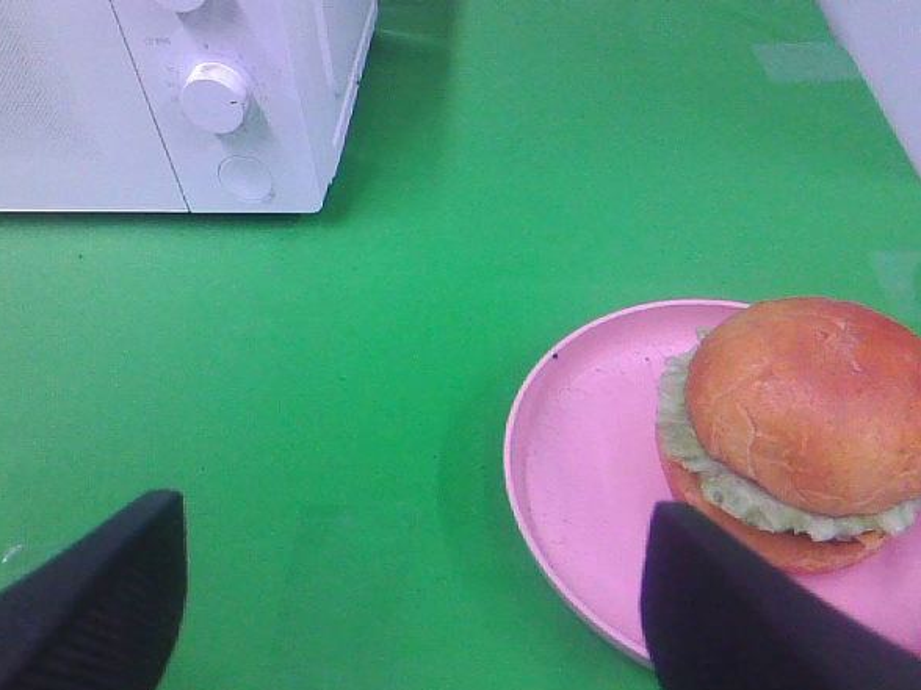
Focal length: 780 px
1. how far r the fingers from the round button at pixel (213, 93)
38.6cm
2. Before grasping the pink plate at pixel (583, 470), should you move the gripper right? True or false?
True
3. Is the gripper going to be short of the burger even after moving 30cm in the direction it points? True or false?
False
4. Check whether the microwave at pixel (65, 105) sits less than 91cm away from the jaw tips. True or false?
True
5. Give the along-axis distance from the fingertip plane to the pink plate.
24.2cm
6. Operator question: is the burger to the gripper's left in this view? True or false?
False
